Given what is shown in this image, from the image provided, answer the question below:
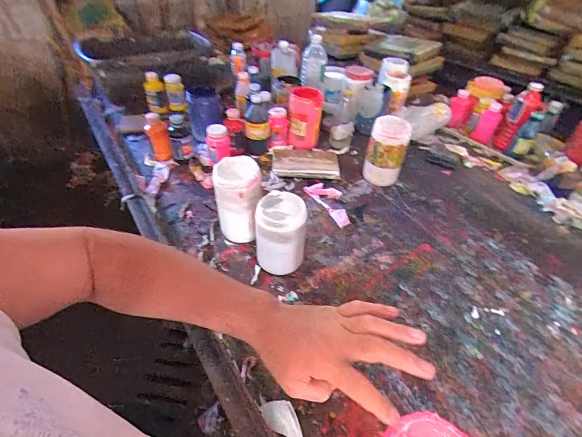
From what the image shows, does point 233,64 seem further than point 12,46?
No

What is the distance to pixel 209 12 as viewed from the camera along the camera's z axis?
7.385ft

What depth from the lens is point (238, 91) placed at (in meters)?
1.109

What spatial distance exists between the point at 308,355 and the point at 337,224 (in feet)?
1.497

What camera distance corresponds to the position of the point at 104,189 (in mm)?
2328

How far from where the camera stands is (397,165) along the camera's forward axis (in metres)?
0.849

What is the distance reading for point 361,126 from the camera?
1.032 metres

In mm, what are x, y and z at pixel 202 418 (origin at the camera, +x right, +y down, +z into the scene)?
(-127, 289, 472)

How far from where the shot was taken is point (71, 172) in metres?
2.308

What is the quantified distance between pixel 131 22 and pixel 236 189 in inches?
79.15

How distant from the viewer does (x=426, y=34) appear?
1.870 m

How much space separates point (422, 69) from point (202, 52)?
84.8cm

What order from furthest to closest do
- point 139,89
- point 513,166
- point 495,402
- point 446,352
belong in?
point 139,89 > point 513,166 > point 446,352 > point 495,402

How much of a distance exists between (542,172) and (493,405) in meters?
0.686

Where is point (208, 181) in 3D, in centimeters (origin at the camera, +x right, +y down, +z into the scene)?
(-21.7, -9.8, 85.8)

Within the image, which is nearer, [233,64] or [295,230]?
[295,230]

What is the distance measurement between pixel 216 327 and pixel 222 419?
0.624 feet

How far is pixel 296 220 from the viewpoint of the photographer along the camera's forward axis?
0.574 m

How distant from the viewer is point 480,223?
2.611 feet

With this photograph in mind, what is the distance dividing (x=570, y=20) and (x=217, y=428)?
1831 millimetres

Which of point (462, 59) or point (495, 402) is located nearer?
point (495, 402)

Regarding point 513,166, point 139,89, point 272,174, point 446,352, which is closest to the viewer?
point 446,352

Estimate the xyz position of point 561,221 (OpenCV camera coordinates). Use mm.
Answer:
(677, 7, 818)
